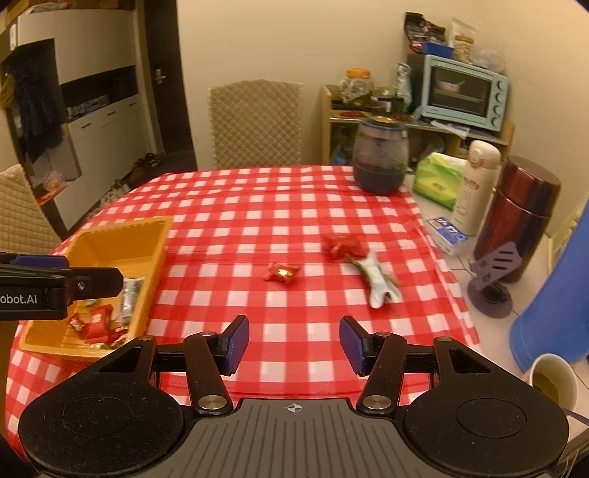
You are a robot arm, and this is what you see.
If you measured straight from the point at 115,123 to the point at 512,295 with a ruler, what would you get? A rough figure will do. 310 cm.
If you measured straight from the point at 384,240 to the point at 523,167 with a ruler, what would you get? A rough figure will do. 28 cm.
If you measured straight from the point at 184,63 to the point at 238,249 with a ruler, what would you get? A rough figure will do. 132 cm.
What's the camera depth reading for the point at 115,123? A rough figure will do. 220 cm.
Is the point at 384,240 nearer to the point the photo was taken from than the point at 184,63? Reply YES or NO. YES.
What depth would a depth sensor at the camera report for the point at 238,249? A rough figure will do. 46 cm.
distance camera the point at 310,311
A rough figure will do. 36 cm.
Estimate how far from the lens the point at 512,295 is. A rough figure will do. 36 cm.
